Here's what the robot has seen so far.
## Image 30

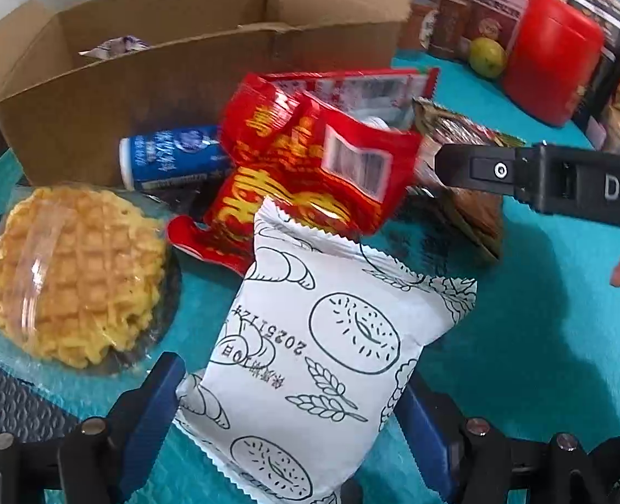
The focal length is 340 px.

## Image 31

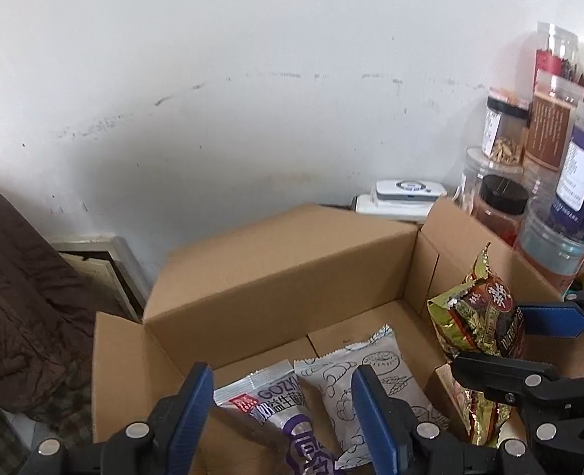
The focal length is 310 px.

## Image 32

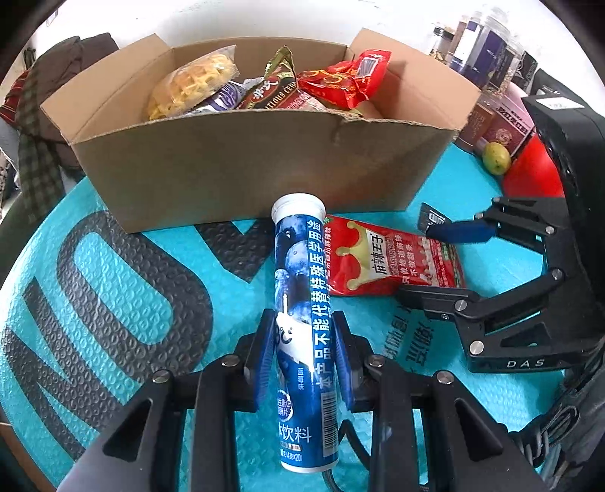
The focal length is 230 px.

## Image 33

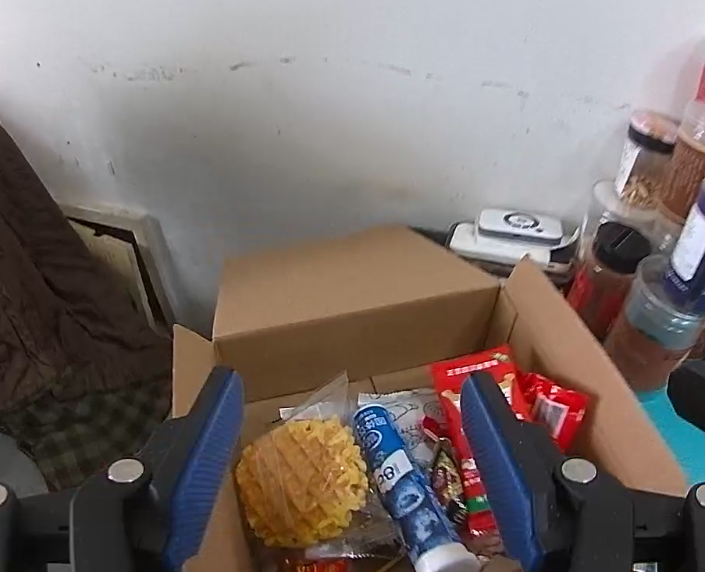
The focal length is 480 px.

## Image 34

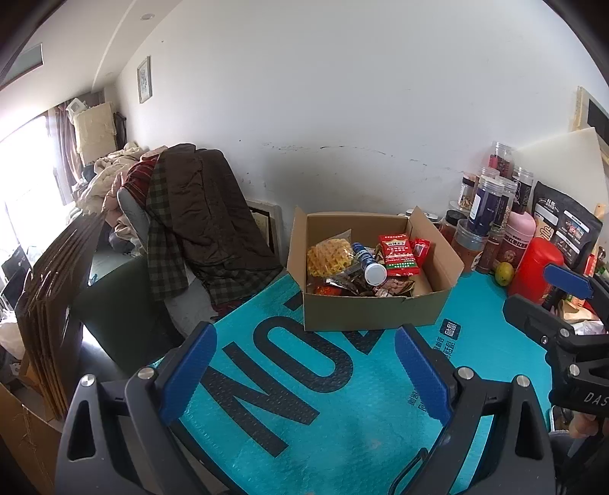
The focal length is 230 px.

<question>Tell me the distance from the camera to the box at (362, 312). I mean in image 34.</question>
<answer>32.4 cm</answer>
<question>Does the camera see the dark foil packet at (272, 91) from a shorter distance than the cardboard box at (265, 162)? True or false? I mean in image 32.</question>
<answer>False</answer>
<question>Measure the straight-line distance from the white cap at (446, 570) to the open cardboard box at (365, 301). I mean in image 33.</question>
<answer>21.0 cm</answer>
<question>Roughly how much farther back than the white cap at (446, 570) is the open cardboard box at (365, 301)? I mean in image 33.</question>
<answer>16.1 cm</answer>
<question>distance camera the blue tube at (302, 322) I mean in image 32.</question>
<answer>10.0 cm</answer>
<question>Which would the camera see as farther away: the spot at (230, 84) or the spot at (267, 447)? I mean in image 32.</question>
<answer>The spot at (230, 84)</answer>
